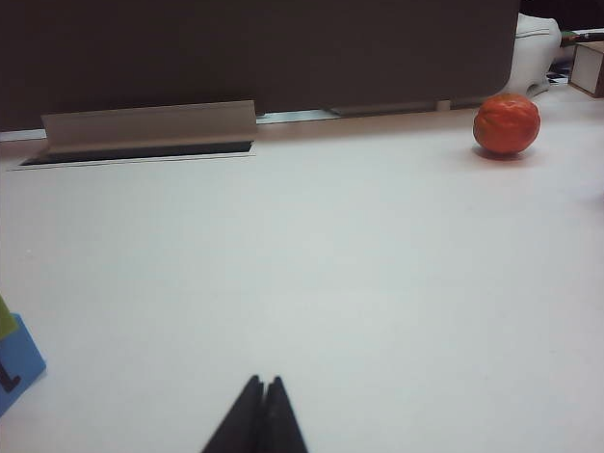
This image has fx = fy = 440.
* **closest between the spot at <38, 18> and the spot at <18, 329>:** the spot at <18, 329>
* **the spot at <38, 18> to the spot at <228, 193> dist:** 45.9 cm
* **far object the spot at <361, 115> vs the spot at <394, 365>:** the spot at <361, 115>
